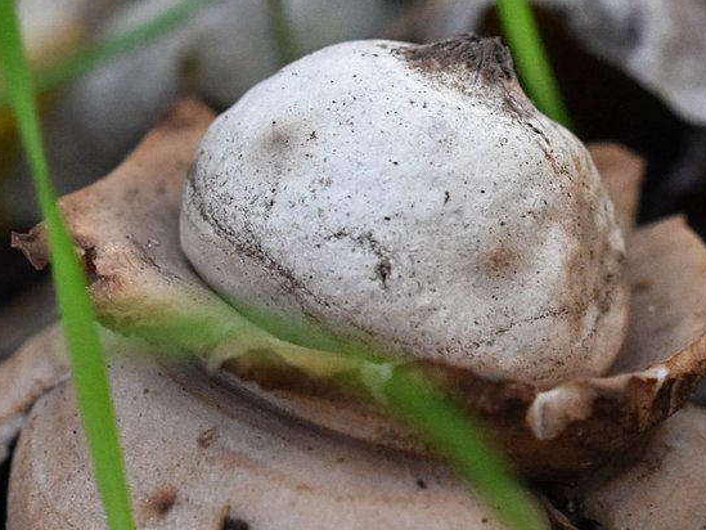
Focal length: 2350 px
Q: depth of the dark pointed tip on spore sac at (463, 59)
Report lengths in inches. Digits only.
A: 4.9
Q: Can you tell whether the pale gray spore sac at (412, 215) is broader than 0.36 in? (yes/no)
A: yes
